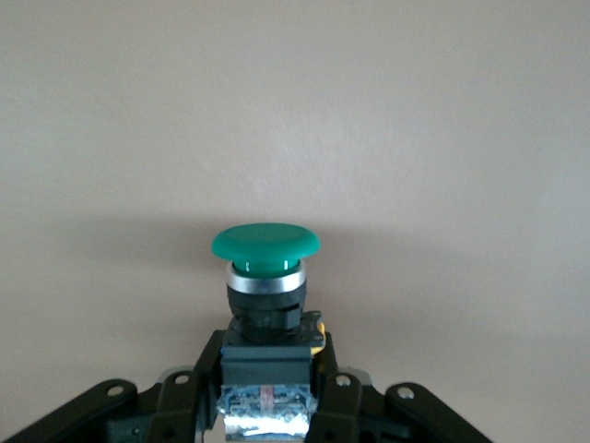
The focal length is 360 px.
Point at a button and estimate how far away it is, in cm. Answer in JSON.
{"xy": [265, 244], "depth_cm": 13.3}
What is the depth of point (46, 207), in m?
0.23
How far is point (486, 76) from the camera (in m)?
0.22
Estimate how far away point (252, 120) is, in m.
0.23
